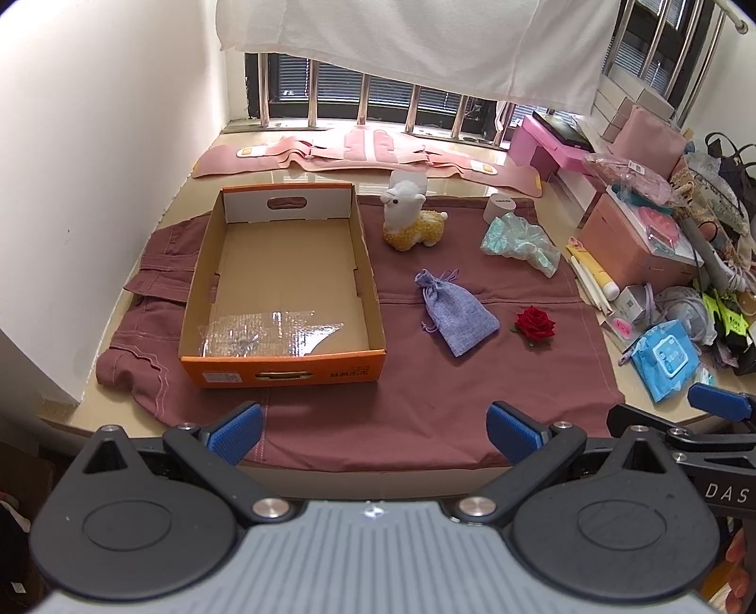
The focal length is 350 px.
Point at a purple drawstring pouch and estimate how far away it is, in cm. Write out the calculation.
Position in the image: (458, 314)
Endpoints: (419, 273), (477, 344)
Size in the image = sqrt((477 - 419)^2 + (344 - 273)^2) = 92 px
Actual size ≈ 12.6 cm
Distance from the camera = focal length * actual size / size in the image = 350 * 12.6 / 92 = 47.9 cm
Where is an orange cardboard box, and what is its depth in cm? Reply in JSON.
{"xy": [284, 248], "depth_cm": 54.5}
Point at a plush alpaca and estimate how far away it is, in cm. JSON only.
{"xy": [408, 226], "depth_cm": 53.7}
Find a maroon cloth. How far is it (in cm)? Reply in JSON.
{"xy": [421, 416], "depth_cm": 40.5}
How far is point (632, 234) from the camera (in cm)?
51.5
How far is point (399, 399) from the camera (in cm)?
41.4
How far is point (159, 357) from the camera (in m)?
0.40
